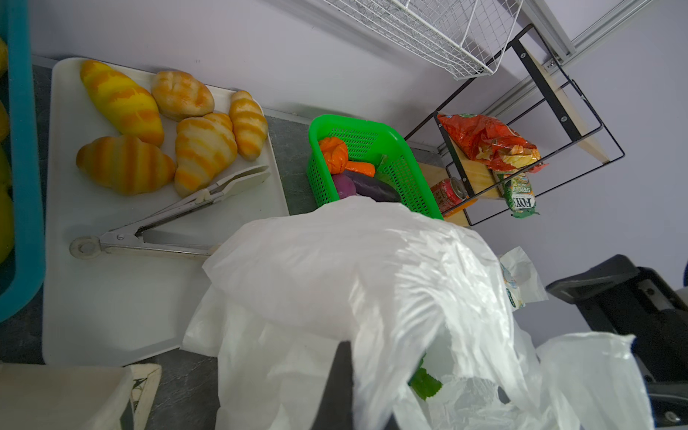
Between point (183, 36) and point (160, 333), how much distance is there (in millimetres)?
385

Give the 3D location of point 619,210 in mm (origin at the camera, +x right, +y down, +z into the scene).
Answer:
(670, -11, 590)

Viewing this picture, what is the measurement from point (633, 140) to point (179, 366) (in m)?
0.97

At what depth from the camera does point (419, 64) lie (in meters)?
0.56

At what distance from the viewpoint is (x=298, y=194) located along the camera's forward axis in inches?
18.45

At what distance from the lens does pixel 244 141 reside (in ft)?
1.37

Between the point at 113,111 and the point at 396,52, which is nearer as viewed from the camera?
the point at 113,111

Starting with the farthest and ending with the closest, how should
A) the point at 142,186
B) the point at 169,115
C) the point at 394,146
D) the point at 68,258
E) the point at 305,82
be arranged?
the point at 394,146
the point at 305,82
the point at 169,115
the point at 142,186
the point at 68,258

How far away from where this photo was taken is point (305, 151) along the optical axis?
51.9 centimetres

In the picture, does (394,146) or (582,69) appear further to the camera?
(582,69)

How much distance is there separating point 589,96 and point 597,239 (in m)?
0.34

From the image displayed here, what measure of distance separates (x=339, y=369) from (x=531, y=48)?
0.82 meters

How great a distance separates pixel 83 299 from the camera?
0.858 ft

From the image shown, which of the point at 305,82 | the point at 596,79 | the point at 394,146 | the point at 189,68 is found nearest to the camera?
the point at 189,68

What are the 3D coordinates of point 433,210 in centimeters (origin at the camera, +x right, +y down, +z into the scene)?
(19.1, -0.9, 52.6)

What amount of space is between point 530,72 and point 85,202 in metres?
0.65

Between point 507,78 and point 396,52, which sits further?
point 507,78

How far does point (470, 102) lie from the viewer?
2.422ft

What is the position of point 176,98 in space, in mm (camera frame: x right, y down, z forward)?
(-242, -158, 366)

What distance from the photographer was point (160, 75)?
1.195ft

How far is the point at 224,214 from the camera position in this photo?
375mm

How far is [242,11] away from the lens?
369mm

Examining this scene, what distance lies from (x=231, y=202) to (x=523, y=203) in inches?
23.83
